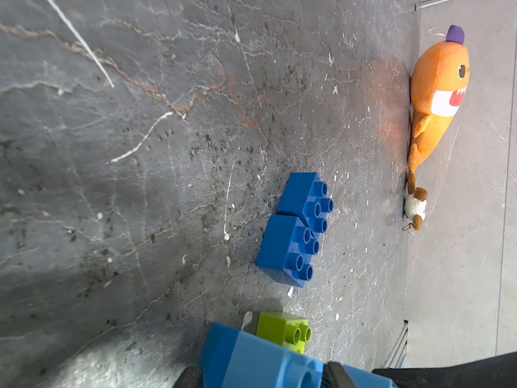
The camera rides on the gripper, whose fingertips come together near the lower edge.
To point the jaws dead-on at the blue brick located at [306, 204], how much should they move horizontally and vertically in the tool frame?
(A) 2.7 centimetres right / 1.1 centimetres up
(B) 2.7 centimetres left / 1.1 centimetres up
(A)
What's the remaining forward stroke to the blue brick located at [306, 204]?
(A) 10.4 centimetres
(B) 57.5 centimetres
(C) 18.4 centimetres
(D) 32.6 centimetres
(A)
